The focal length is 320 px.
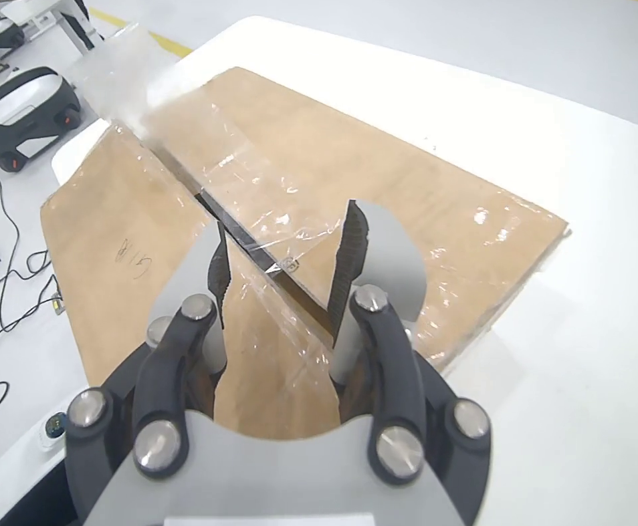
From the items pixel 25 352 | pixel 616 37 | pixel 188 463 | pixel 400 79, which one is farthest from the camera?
pixel 616 37

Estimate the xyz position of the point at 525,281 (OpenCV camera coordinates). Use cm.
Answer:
(9.3, 0.8, 15.3)

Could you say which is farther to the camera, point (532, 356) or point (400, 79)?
point (400, 79)

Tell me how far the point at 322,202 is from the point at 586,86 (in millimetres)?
1543

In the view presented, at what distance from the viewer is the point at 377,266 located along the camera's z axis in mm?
95

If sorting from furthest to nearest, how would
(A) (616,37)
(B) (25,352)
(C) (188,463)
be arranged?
1. (A) (616,37)
2. (B) (25,352)
3. (C) (188,463)

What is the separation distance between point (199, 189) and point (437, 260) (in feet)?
0.537

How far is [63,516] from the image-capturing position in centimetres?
58.3

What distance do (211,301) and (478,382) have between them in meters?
0.271

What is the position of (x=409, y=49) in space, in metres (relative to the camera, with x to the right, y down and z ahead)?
(0.442, -1.034, 1.484)

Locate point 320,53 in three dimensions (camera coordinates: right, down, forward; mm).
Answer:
(3, -390, 563)

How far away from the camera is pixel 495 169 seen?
1.227ft

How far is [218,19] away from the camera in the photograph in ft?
6.930

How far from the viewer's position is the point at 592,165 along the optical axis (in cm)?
35.0

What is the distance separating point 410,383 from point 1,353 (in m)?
1.619

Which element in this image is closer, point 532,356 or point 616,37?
point 532,356

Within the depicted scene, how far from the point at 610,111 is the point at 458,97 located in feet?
3.641

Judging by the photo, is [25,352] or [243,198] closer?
[243,198]

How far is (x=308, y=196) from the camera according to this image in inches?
7.70

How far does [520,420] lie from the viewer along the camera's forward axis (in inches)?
10.55

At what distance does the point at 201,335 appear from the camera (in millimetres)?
78

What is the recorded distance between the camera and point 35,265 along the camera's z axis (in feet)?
4.148

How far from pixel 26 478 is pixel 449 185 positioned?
34.51 inches
